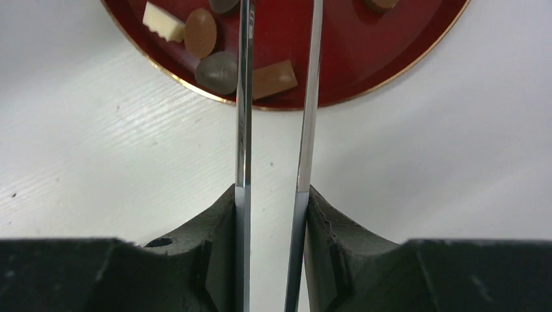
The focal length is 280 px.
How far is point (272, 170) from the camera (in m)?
0.244
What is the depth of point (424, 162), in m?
0.241
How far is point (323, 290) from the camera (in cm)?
8.2
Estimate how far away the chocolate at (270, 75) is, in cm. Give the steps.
True span ≈ 2.1 cm
Endpoints: (267, 66), (276, 93)
Span in pixels = √((276 - 267)² + (93 - 66)²) = 28 px
Depth = focal length · true span / span in pixels = 280 · 2.1 / 28 = 21.0 cm
